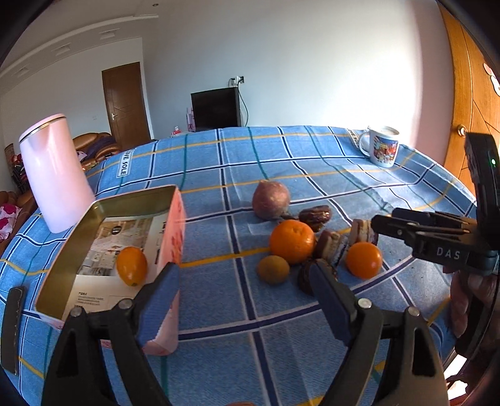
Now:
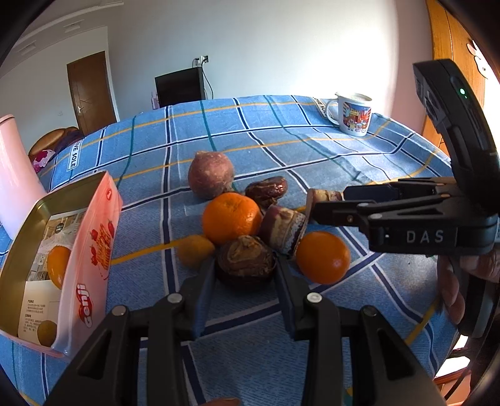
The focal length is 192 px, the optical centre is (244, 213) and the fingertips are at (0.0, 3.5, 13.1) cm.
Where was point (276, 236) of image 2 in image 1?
[327, 251]
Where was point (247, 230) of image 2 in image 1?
[307, 249]
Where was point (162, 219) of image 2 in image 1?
[229, 233]
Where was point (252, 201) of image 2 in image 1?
[308, 226]
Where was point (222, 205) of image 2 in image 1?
[290, 230]
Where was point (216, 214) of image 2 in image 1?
[285, 236]
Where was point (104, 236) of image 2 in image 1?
[178, 243]
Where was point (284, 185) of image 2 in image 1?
[330, 212]
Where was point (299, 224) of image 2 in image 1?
[344, 244]
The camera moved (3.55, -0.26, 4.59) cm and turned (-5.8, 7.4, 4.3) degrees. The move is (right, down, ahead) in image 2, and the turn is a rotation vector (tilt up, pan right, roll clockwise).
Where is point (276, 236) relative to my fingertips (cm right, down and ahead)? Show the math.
Match in image 1: (327, 251)
Lens distortion: too large to triangulate
Depth ≈ 12.9 cm
Right of the camera = (x - centre x) * depth / focal length = (276 - 244) * 12.9 / 192 = 2.1 cm
Down from the camera = (y - centre y) * depth / focal length = (236 - 213) * 12.9 / 192 = 1.5 cm
Offset = (right, down, depth) - fingertips = (2.1, 1.5, 12.9) - (0.0, 3.5, 13.1) = (2.1, -2.0, -0.2) cm
If I closed now, would that point be between the fingertips? no
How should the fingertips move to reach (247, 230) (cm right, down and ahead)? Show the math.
Match in image 1: (307, 249)
Lens distortion: too large to triangulate
Depth ≈ 13.4 cm
Right of the camera = (x - centre x) * depth / focal length = (247 - 244) * 13.4 / 192 = 0.2 cm
Down from the camera = (y - centre y) * depth / focal length = (230 - 213) * 13.4 / 192 = 1.2 cm
Offset = (right, down, depth) - fingertips = (0.2, 1.2, 13.4) - (0.0, 3.5, 13.1) = (0.2, -2.3, 0.3) cm
If I closed now, would that point be between the fingertips? no
